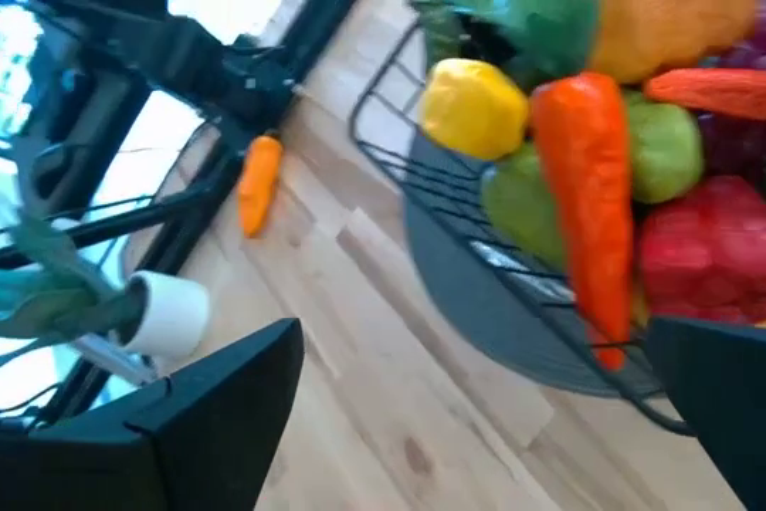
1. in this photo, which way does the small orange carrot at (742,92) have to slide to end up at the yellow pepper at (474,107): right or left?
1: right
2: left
2
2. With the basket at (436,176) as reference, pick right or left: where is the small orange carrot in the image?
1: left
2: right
2
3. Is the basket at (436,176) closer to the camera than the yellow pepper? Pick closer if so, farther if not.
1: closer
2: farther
2
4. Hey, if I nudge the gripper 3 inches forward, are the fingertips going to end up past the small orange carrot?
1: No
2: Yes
1
